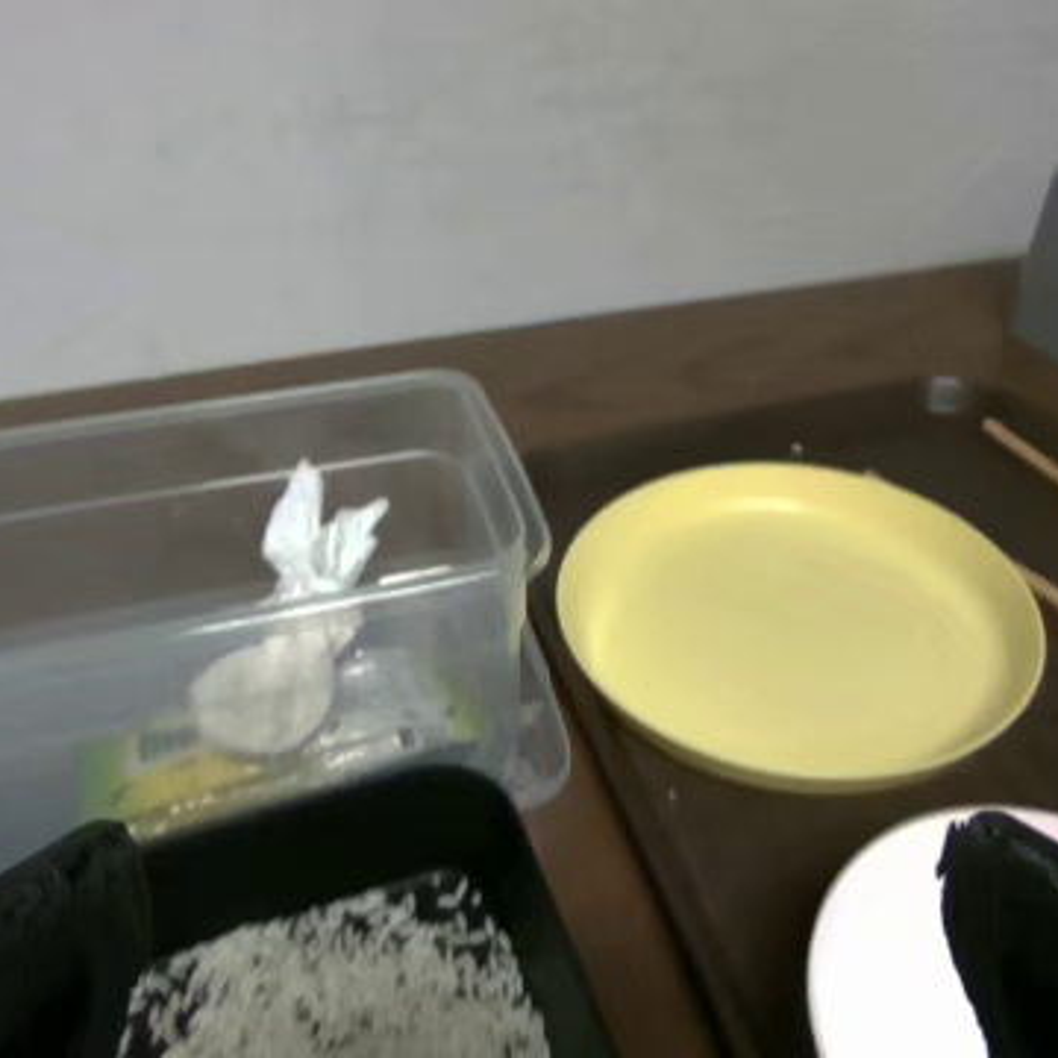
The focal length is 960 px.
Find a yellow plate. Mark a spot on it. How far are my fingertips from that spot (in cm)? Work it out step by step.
Where the fingertips would meet: pixel (530, 868), depth ≈ 9.5 cm
Yellow plate: pixel (803, 621), depth ≈ 38.8 cm
Forward = object depth − fingertip depth = 38.8 − 9.5 = 29.3 cm
Right of the fingertips ≈ 10.8 cm
Down from the fingertips ≈ 0.3 cm
Total distance = √(forward² + right² + down²) = √(29.3² + 10.8² + 0.3²) = 31.2 cm
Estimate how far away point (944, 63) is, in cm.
61.1
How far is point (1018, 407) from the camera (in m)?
0.506
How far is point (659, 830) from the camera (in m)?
0.312
